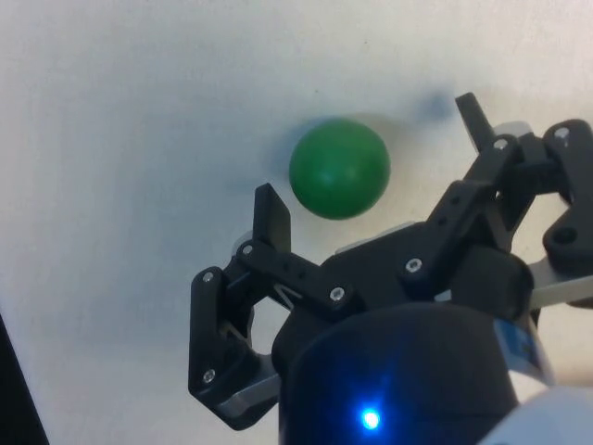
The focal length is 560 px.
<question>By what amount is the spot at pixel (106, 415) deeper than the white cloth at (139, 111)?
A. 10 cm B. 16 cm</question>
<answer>B. 16 cm</answer>
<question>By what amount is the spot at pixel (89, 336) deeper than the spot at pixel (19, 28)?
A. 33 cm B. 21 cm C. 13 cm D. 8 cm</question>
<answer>C. 13 cm</answer>
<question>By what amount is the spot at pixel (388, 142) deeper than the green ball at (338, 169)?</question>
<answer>3 cm</answer>
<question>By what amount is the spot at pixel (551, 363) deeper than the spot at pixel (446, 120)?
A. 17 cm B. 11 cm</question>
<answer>B. 11 cm</answer>
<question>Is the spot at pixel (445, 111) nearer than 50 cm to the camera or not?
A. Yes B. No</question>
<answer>A. Yes</answer>
